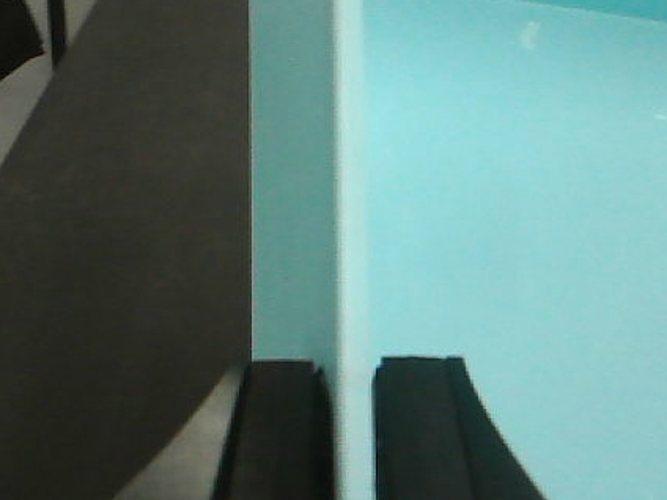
1. I'm trying to tell which is farther from the camera, the blue bin at 587,252 or the surface at 109,371.
the surface at 109,371
2. Estimate the camera's range to the surface at 353,66. Use mm.
116 millimeters
3. Can you tell how far the surface at 339,285 is from the camera (mm)?
110 millimeters
4. which one is more distant the surface at 219,194 or the surface at 428,230
the surface at 219,194
5. How far does the camera sit from the surface at 101,258 (mm)?
585 millimeters
6. What's the camera depth reading for the surface at 348,346 (mm)?
105 millimeters
7. how far the surface at 348,346 from the surface at 109,371
Use mm.
445 millimeters
